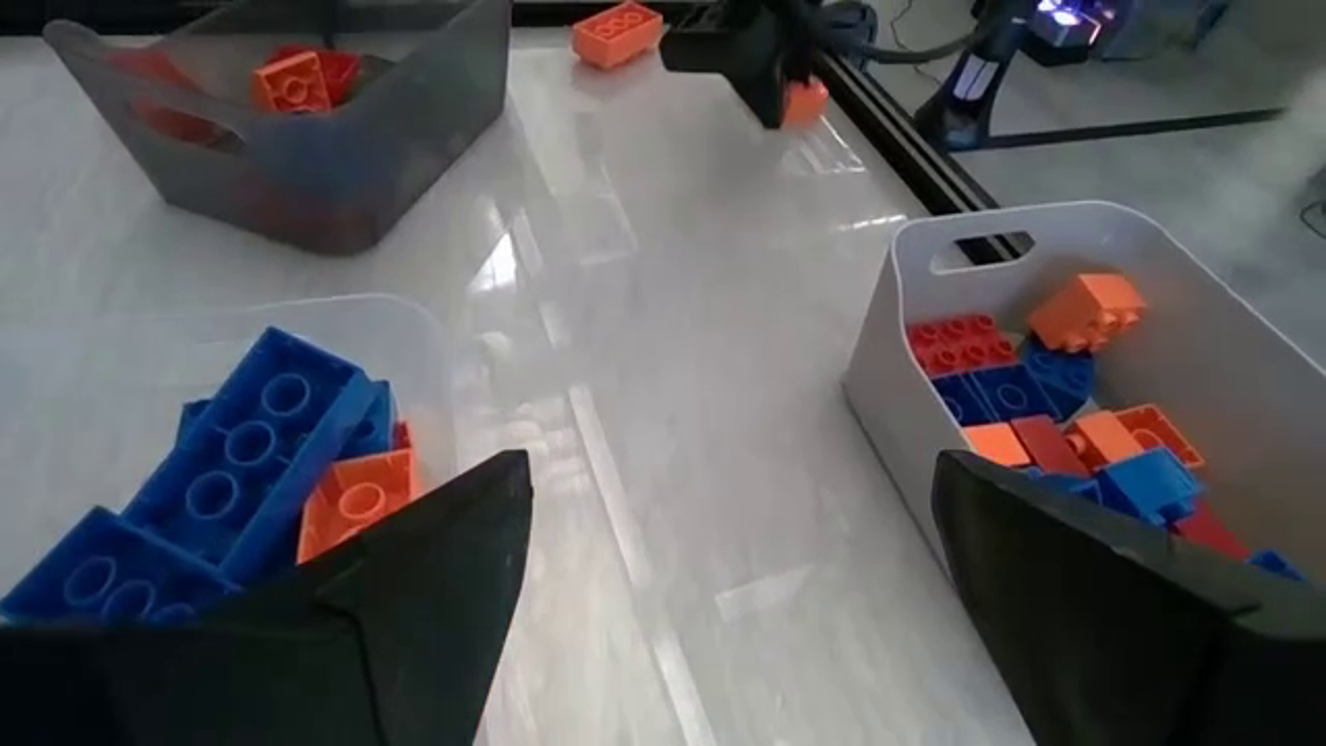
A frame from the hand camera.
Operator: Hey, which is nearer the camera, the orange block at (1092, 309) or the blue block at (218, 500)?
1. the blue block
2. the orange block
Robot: 1
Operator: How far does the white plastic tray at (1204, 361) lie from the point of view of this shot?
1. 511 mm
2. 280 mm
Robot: 2
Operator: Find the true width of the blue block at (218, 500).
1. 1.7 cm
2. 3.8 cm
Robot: 2
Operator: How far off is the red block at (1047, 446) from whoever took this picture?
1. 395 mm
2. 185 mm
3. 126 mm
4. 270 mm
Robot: 4
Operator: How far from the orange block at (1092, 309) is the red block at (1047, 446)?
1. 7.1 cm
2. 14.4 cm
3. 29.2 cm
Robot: 1
